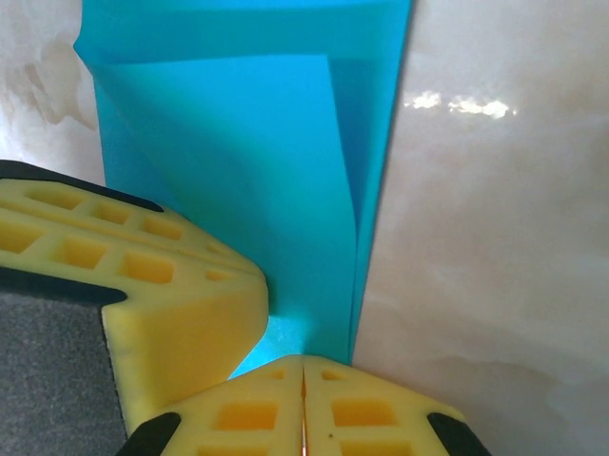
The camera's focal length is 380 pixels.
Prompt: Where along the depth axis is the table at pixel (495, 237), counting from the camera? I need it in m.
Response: 0.058 m

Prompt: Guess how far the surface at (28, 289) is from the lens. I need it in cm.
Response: 5.3 cm

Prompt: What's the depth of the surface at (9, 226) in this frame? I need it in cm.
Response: 6.6 cm

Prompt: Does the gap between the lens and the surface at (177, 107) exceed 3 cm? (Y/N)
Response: Y

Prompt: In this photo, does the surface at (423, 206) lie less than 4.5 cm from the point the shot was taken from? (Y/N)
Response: N

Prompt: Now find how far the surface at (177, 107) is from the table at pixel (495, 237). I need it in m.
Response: 0.072 m

